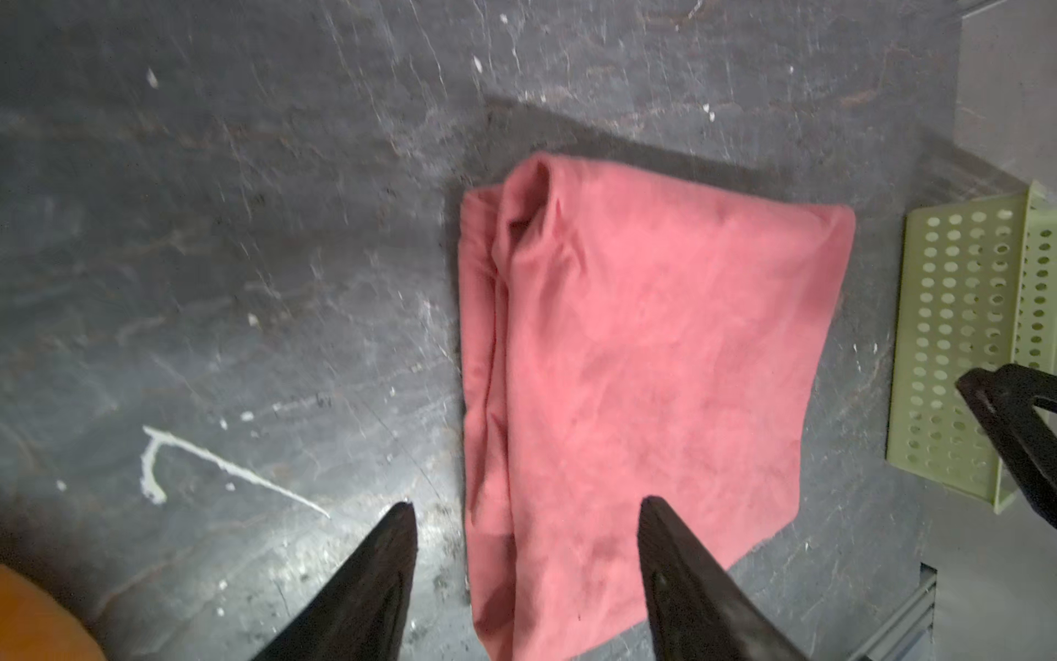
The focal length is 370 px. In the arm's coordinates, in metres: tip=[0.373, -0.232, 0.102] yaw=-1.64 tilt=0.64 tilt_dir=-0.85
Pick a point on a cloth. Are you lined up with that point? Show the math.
Cloth: at (647, 292)
Spot straight below the gripper: (433, 426)
Gap right in the picture ≈ 0.104 m
Gap up in the picture ≈ 0.060 m
Picture right, in the arm's axes = (cos(yaw), sin(yaw)) = (cos(-1.64), sin(-1.64)) = (-0.069, -0.998)
Picture up, in the arm's axes = (-sin(yaw), cos(yaw)) = (0.998, -0.069)
Move = gap right · picture right + gap up · picture up = 0.104 · (-0.069, -0.998) + 0.060 · (0.998, -0.069) = (0.053, -0.108) m
Goal = tip + move = (0.373, -0.232) + (0.053, -0.108) = (0.426, -0.340) m
Length of the move = √(0.053² + (-0.108)²) = 0.120 m
Lined up (within 0.02 m)? 0.120 ≥ 0.02, so no
